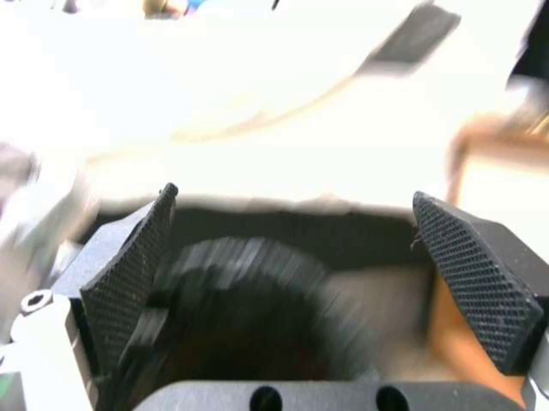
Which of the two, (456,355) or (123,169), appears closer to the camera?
(123,169)

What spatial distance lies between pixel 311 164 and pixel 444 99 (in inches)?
12.45

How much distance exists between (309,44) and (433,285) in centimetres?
55.5

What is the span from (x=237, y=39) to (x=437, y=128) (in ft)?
1.459

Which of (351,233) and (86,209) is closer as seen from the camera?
(86,209)

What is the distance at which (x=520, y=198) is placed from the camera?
1.629 feet

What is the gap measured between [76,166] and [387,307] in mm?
687

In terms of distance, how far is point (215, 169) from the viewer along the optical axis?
50.3cm

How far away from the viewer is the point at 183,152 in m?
0.484

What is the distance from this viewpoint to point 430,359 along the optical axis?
64.4cm

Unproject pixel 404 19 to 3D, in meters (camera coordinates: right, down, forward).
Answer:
(0.277, -0.298, 0.602)

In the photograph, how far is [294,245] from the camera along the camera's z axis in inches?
22.43

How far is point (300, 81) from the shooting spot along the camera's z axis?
1.625 feet

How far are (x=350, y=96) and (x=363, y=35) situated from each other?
0.290 ft

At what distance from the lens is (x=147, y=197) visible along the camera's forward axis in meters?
0.487

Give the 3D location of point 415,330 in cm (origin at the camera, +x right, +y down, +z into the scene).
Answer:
(36.8, 25.0, 73.3)

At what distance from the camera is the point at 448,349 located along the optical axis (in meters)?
0.637

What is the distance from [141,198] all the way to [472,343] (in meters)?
0.717

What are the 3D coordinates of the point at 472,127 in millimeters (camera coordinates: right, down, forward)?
(440, -129, 624)

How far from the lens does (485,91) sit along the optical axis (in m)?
0.610
